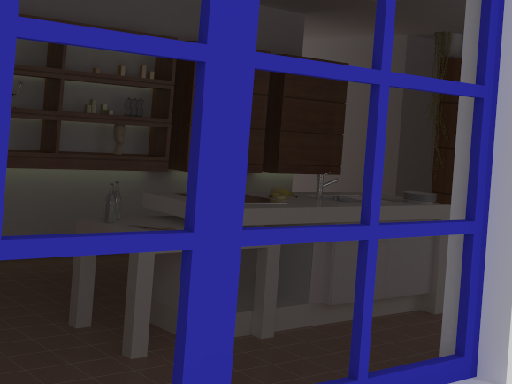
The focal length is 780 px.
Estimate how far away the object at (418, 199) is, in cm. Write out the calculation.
Opposite edges: (404, 197), (436, 198)
True span: about 24.0 cm
Apparent span = sqrt((436 - 404)^2 + (198 - 197)^2) = 32 px
Depth = focal length * true span / apparent span = 780 * 24.0 / 32 = 585.0 cm
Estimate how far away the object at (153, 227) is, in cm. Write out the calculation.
Opposite edges: (132, 226), (175, 228)
True span: about 25.1 cm
Apparent span = sqrt((175 - 132)^2 + (228 - 226)^2) = 43 px
Depth = focal length * true span / apparent span = 780 * 25.1 / 43 = 455.3 cm
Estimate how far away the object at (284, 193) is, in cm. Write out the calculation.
Opposite edges: (269, 195), (295, 195)
True span: about 17.5 cm
Apparent span = 295 - 269 = 26 px
Depth = focal length * true span / apparent span = 780 * 17.5 / 26 = 525.0 cm
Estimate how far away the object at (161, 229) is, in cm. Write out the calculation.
Opposite edges: (143, 228), (174, 229)
True span: about 17.4 cm
Apparent span = sqrt((174 - 143)^2 + (229 - 228)^2) = 31 px
Depth = focal length * true span / apparent span = 780 * 17.4 / 31 = 437.8 cm
